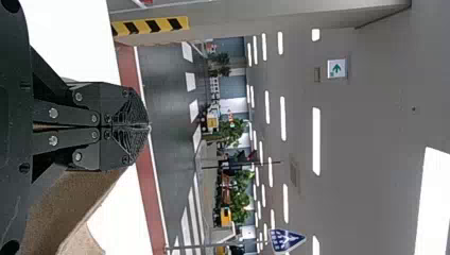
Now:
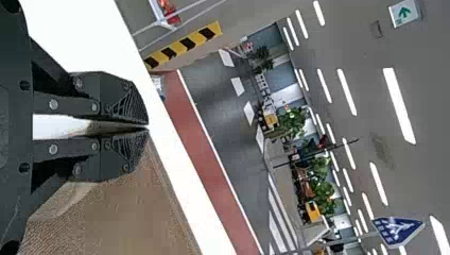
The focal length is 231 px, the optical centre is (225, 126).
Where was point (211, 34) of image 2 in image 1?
[178, 26]
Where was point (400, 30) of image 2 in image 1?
[331, 81]
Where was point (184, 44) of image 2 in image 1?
[149, 25]
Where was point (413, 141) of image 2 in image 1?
[318, 173]
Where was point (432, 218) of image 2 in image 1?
[314, 237]
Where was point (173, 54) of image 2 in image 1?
[135, 31]
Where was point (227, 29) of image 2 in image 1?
[195, 26]
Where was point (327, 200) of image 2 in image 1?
[241, 209]
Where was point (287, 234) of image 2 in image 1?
[196, 232]
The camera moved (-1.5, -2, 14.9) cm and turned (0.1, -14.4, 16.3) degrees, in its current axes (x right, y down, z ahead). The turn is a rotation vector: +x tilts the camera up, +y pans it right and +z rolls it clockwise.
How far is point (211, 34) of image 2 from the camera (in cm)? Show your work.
Match in image 1: (178, 26)
Lens distortion: small
With the camera's turn undone = (178, 26) rotated by (-0.1, 14.4, -16.3) degrees = (211, 38)
Parallax in y = 38 − 34 = 4 px, too small to triangulate
Estimated depth ≈ 190.2 cm
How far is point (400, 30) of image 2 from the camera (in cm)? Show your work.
Match in image 1: (331, 81)
Lens distortion: small
With the camera's turn undone = (331, 81) rotated by (-0.1, 14.4, -16.3) degrees = (390, 33)
Parallax in x = 390 − 400 = -10 px
Pixels from centre = 390 − 225 = 165 px
Depth = (focal length × move right − pixels from centre × move ahead) / parallax = (231 × (-1.5) − 165 × 14.9) / (-10) = (-346.5 − 2458.5) / (-10) = -2805 / (-10) = 280.5 cm
